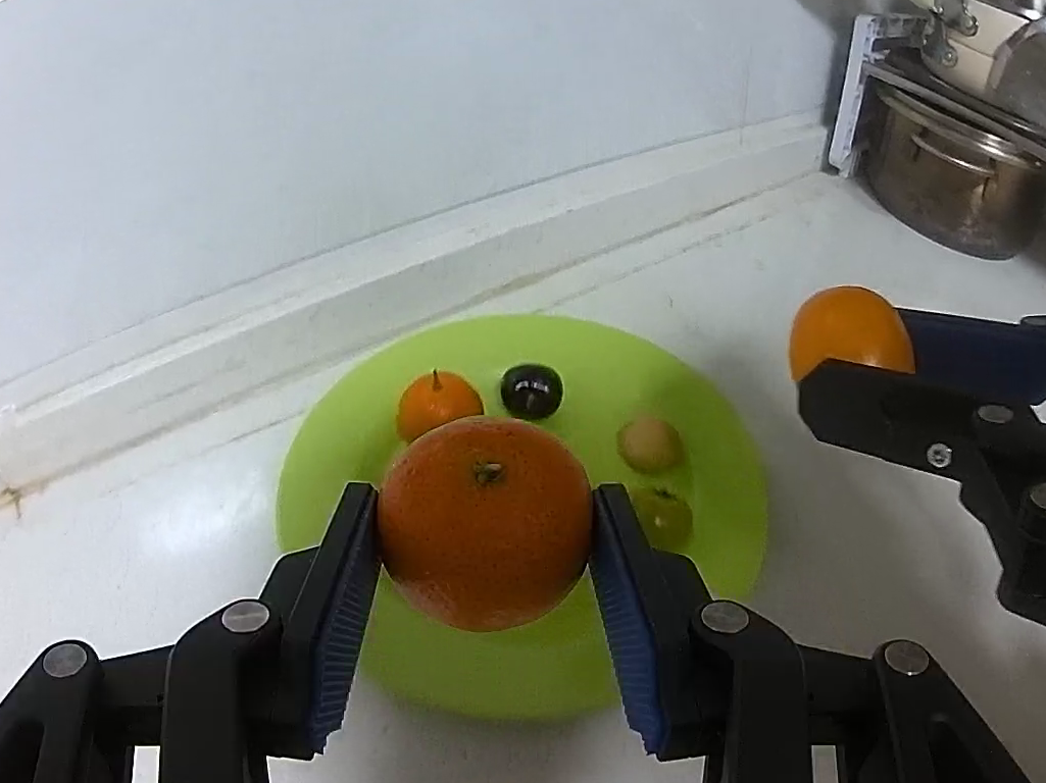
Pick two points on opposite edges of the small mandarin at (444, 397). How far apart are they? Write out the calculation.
Physical size ≈ 3.7 cm
Edge pixels: (396, 416), (472, 387)
Apparent size = √((472 − 396)² + (416 − 387)²) = 81 px
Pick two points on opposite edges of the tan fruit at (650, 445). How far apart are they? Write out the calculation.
Physical size ≈ 2.9 cm
Edge pixels: (632, 420), (668, 471)
Apparent size = √((668 − 632)² + (471 − 420)²) = 62 px
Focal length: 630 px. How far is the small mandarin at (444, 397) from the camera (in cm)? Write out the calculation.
Distance from the camera = focal length × physical size / apparent size = 630 × 3.7 / 81 = 28.8 cm
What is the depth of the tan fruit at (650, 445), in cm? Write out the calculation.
Distance from the camera = focal length × physical size / apparent size = 630 × 2.9 / 62 = 29.5 cm
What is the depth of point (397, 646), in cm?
21.1
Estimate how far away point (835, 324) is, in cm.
12.2
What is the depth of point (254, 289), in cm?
32.0
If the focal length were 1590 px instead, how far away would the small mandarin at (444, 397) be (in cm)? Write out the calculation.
Distance from the camera = focal length × physical size / apparent size = 1590 × 3.7 / 81 = 72.6 cm
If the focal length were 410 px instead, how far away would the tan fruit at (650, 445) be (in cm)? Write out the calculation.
Distance from the camera = focal length × physical size / apparent size = 410 × 2.9 / 62 = 19.2 cm
